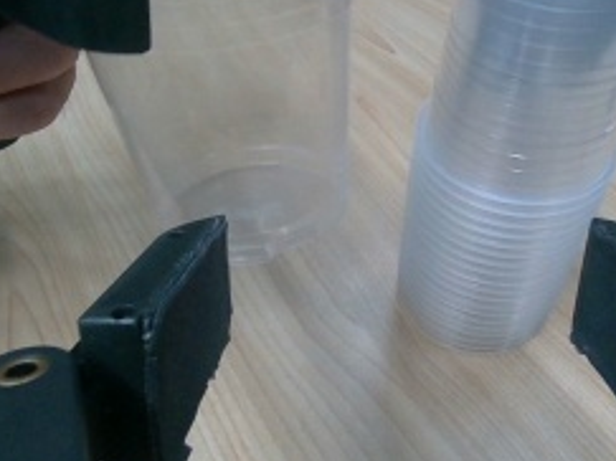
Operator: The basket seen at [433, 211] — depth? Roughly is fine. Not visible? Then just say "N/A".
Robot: N/A
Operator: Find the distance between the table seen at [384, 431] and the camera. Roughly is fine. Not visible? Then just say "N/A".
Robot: About 8 inches.
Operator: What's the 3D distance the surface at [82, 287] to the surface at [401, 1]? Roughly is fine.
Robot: About 14 inches.
